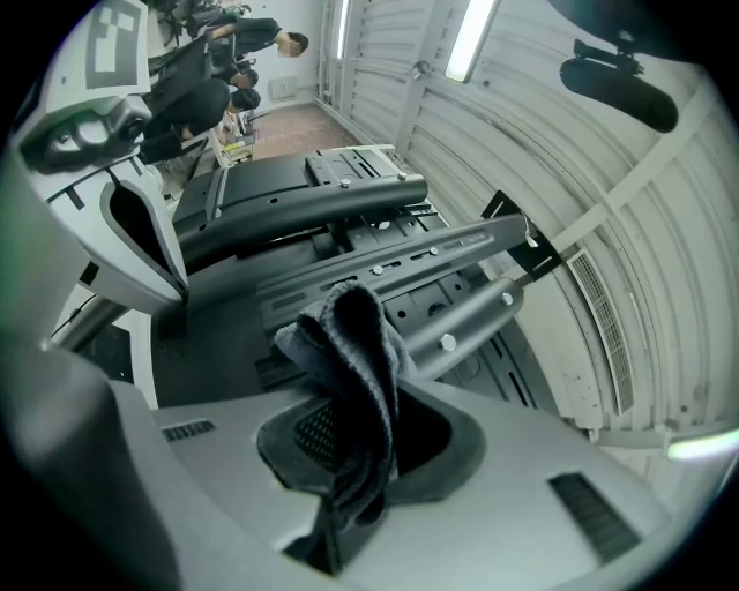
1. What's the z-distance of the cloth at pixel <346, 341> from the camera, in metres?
About 0.075m.
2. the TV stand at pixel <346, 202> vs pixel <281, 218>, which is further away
The TV stand at pixel <346, 202>.
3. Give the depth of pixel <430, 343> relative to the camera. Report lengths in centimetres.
About 13.7cm.
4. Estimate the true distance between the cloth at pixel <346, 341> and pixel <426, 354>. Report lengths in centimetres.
About 8.2cm.
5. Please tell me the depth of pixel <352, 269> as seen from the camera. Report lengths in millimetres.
About 205mm.
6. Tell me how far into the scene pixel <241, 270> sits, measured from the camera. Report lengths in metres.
About 0.231m.
